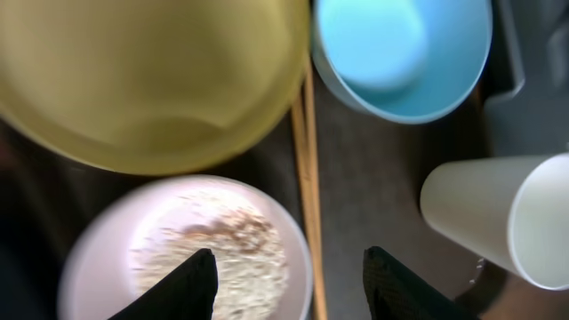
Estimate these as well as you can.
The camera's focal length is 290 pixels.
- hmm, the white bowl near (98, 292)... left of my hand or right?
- Left.
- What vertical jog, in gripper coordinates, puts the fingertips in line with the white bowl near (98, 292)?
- 0.07 meters down.
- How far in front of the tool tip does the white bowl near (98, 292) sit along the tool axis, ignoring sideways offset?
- 0.04 meters.
